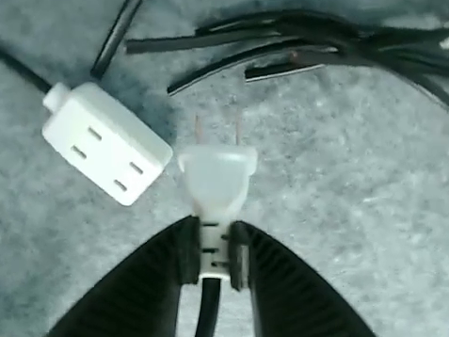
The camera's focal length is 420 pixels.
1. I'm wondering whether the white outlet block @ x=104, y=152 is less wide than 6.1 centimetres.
Yes
